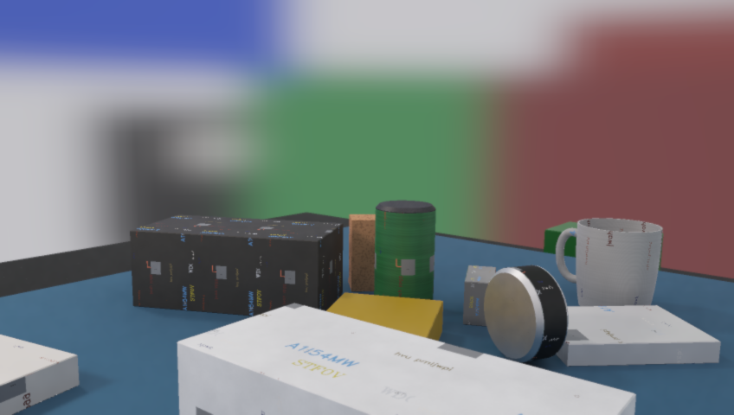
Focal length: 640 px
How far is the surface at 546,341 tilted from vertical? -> Approx. 16°
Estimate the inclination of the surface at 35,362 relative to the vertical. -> Approx. 90°
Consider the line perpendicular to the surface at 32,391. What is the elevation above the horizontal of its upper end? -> Approx. 0°
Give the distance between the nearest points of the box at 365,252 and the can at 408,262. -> Approx. 1.9 in
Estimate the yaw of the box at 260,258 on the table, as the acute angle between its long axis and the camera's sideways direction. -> Approx. 12°
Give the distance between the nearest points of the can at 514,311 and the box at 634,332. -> Approx. 0.3 in
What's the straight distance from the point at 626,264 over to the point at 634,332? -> Approx. 4.5 in
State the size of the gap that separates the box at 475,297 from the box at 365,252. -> Approx. 4.4 in
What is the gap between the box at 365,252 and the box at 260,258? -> Approx. 0.5 in
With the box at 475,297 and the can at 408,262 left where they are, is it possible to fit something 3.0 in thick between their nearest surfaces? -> No
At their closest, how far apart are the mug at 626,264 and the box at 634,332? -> Approx. 0.8 in
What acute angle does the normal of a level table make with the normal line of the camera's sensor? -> Approx. 81°
